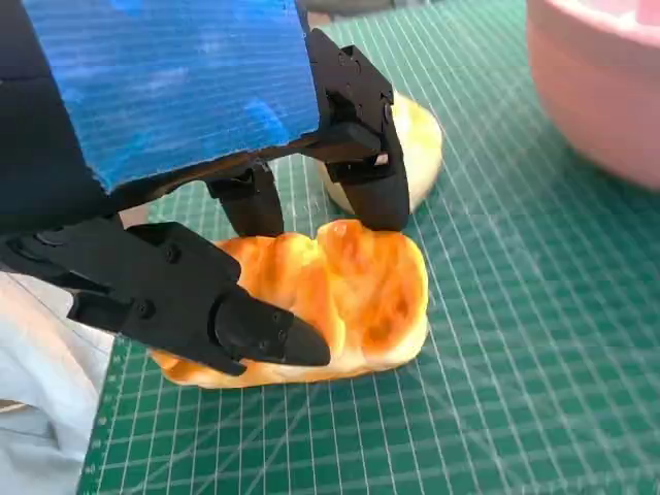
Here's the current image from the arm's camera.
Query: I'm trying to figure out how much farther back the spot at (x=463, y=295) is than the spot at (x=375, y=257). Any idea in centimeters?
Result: 3.4 cm
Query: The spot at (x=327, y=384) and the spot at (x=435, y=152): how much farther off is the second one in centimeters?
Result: 3.9 cm
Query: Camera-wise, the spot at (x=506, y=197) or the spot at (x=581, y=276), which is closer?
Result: the spot at (x=581, y=276)
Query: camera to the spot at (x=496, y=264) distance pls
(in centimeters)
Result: 19.7 cm
